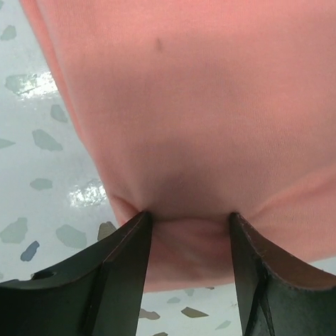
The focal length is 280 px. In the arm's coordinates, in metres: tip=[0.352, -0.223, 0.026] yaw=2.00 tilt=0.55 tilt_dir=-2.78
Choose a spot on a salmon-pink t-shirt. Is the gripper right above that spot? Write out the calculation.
Salmon-pink t-shirt: pixel (243, 106)
Going straight down, the gripper lands at: (189, 214)
Gap right in the picture: about 0.026 m
Gap up in the picture: about 0.057 m
Picture right, in the arm's axes = (cos(yaw), sin(yaw)) = (cos(2.00), sin(2.00)) = (-0.416, 0.909)
Picture up, in the arm's axes = (-sin(yaw), cos(yaw)) = (-0.909, -0.416)
Move = gap right * picture right + gap up * picture up = 0.026 * (-0.416, 0.909) + 0.057 * (-0.909, -0.416) = (-0.063, 0.000) m
Goal = tip + move = (0.352, -0.223) + (-0.063, 0.000) = (0.289, -0.223) m
Distance to move = sqrt((-0.063)^2 + 0.000^2) = 0.063 m
Lined up (within 0.02 m)? 0.063 >= 0.02, so no
